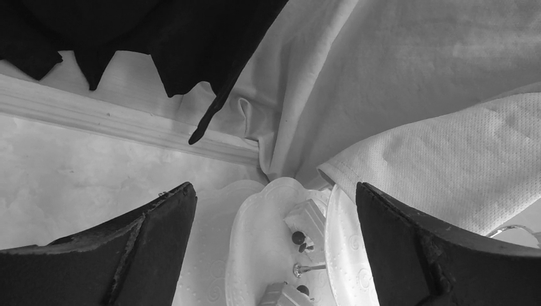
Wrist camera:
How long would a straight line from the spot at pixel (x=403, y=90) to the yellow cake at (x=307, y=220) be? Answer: 16.1 cm
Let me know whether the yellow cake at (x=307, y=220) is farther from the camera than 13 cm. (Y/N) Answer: Y
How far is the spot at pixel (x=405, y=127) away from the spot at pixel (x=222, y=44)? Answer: 18.8 cm
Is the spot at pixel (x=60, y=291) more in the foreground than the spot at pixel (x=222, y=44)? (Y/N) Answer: Y
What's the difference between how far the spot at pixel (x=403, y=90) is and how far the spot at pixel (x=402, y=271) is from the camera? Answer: 16.0 cm
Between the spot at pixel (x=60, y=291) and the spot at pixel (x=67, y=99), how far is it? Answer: 29.5 cm
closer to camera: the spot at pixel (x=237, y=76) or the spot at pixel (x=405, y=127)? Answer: the spot at pixel (x=405, y=127)
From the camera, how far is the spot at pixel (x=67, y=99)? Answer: 28.2 cm
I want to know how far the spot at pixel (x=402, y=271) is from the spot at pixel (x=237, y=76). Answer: 19.1 cm
